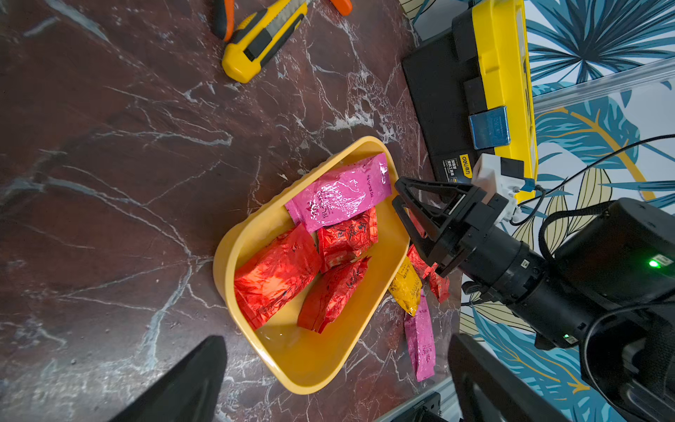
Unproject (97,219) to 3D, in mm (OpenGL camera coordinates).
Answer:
(-163, -6, -161)

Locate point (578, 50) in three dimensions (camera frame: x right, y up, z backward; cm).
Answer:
(56.7, 35.2, -55.3)

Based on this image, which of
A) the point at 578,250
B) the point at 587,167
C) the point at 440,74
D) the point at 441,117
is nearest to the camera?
the point at 578,250

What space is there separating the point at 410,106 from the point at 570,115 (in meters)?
0.53

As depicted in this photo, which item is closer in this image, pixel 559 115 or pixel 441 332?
pixel 441 332

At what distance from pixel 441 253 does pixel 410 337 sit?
257mm

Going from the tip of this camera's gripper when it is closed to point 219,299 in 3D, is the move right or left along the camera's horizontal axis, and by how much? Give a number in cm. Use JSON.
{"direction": "left", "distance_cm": 10.7}

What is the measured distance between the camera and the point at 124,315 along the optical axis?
0.17m

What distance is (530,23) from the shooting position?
51.2cm

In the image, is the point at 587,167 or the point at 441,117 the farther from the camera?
the point at 587,167

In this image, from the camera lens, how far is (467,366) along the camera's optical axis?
83 millimetres

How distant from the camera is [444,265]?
264 mm

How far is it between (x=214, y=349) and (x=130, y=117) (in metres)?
0.18

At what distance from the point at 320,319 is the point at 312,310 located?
0.02m

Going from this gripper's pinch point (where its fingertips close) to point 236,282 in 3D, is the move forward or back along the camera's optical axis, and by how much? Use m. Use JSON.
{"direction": "forward", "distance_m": 0.114}

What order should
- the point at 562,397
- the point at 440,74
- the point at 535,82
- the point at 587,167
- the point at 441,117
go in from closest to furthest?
the point at 440,74 < the point at 441,117 < the point at 562,397 < the point at 587,167 < the point at 535,82

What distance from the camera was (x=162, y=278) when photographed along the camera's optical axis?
0.608 feet

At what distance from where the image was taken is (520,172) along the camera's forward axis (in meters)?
0.27

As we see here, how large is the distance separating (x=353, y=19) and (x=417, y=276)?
40.3 centimetres

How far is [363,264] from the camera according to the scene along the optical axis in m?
0.28

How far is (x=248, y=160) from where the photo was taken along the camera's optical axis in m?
0.24

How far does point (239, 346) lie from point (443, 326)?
526mm

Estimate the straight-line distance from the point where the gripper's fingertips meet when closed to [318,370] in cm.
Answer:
15.8

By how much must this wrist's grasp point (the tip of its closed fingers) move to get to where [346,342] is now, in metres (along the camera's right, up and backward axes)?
(0.010, -0.078, -0.149)

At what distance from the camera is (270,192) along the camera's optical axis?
10.02 inches

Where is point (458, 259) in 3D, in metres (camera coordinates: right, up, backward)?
(0.120, -0.046, -0.232)

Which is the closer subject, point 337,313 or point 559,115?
point 337,313
